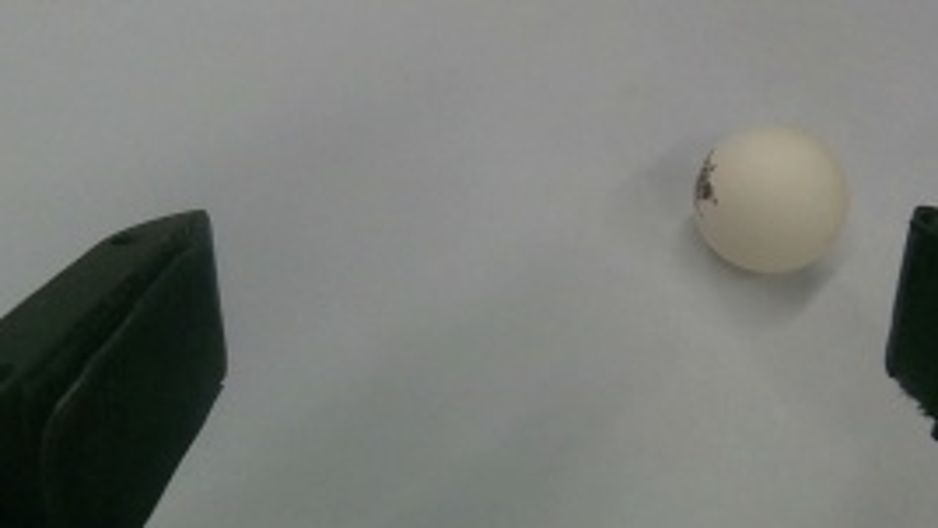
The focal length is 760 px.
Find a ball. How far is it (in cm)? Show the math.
Location: (771, 197)
Edges: (694, 201), (848, 201)
Apparent size = 848 - 694 = 154 px
Physical size ≈ 3.9 cm
Depth = focal length × physical size / apparent size = 760 × 3.9 / 154 = 19.2 cm
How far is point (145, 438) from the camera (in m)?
0.07
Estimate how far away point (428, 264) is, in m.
0.21
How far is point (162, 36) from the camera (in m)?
0.25
